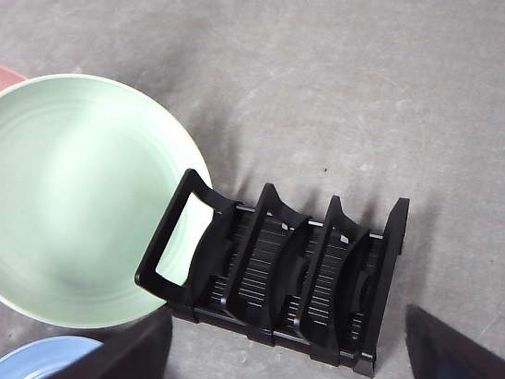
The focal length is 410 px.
**Question:** Scanning sideways across the image, starting from which edge, left or right, would the pink plate @ (1, 77) turn up later? Return JSON.
**Answer:** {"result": "right"}

**Question:** Imagine arms parked at each side of the frame. Which arm, left or right, would need to stretch more to reach the blue plate @ (34, 361)? Return JSON.
**Answer:** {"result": "right"}

**Question:** Suppose the image were accidentally flipped top-to-bottom. On which side of centre would the pink plate @ (1, 77) then be, right or left? Return JSON.
**Answer:** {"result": "left"}

**Question:** Within the frame, could more equal-width items be lined up side by side to the left of the green plate @ (89, 159) than to its right? Return JSON.
**Answer:** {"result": "no"}

